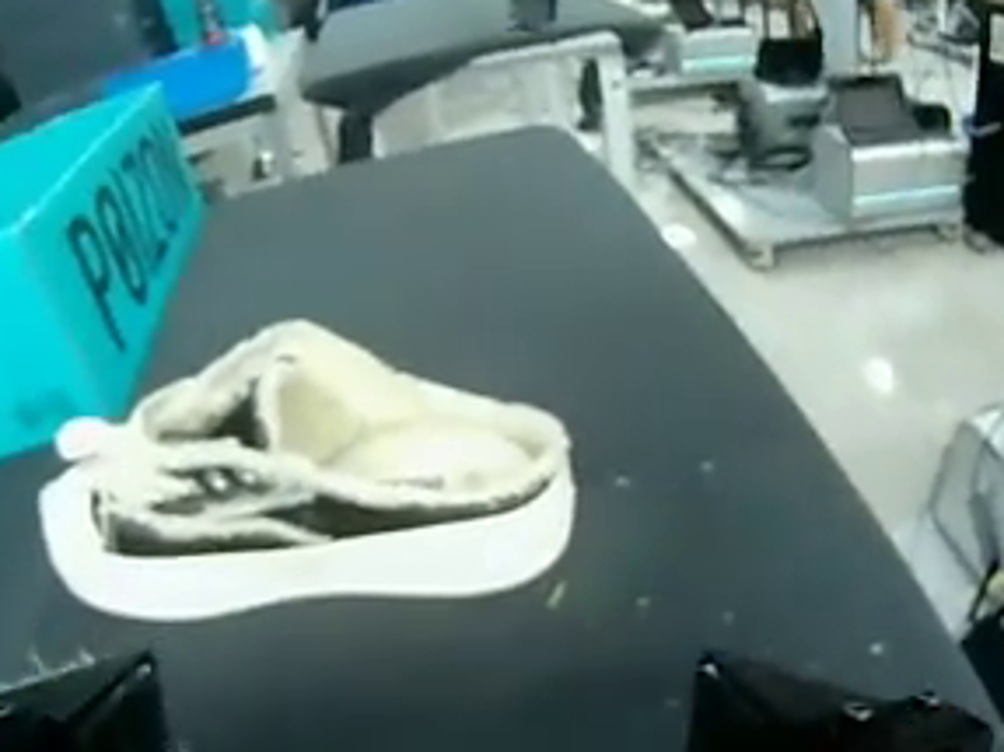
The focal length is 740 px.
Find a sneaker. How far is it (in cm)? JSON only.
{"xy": [288, 473], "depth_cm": 27.0}
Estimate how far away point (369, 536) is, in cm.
30.5
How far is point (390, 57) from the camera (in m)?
1.335
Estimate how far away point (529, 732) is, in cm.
25.8
